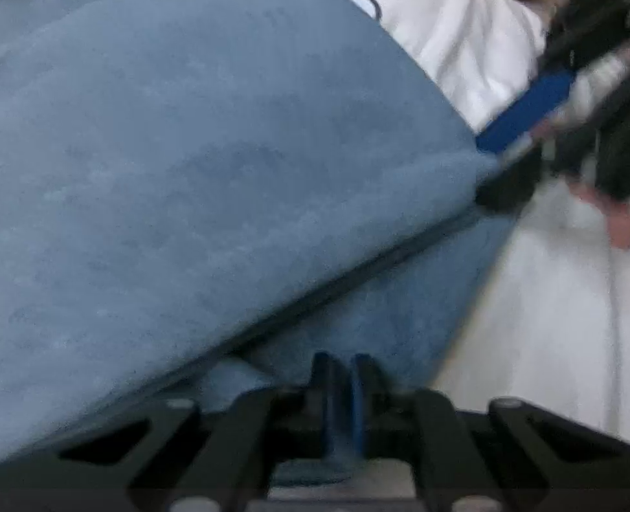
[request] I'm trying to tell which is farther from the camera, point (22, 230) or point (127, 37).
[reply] Point (127, 37)
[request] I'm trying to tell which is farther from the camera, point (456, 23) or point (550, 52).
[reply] Point (456, 23)
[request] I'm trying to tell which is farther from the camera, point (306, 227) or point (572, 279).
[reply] Point (572, 279)
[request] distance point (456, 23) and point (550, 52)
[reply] Roughly 0.110 m
